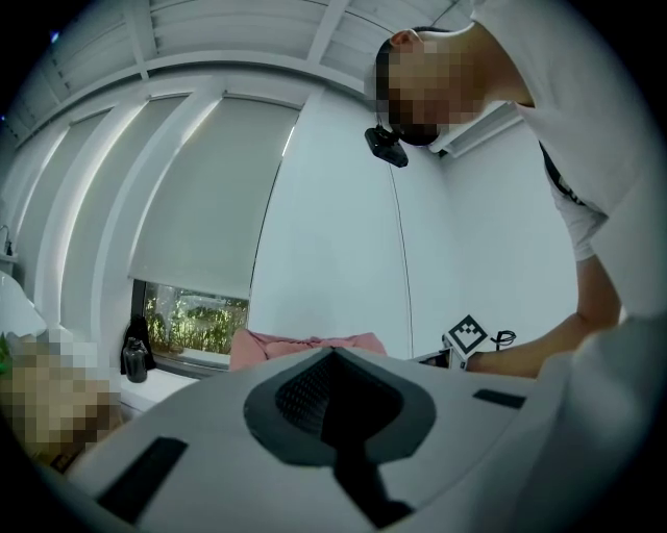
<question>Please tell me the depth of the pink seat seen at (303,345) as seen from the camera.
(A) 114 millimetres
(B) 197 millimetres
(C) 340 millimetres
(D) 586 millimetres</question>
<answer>(D)</answer>
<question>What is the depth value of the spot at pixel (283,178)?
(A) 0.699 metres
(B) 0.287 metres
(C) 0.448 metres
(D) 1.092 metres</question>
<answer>(A)</answer>
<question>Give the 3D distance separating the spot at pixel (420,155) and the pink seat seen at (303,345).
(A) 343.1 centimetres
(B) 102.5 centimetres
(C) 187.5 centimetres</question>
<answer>(C)</answer>
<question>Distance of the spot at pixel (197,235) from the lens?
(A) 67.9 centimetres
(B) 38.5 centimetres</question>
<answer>(A)</answer>
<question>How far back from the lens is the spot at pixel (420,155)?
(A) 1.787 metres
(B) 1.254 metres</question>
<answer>(B)</answer>
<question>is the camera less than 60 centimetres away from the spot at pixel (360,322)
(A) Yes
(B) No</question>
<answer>(B)</answer>
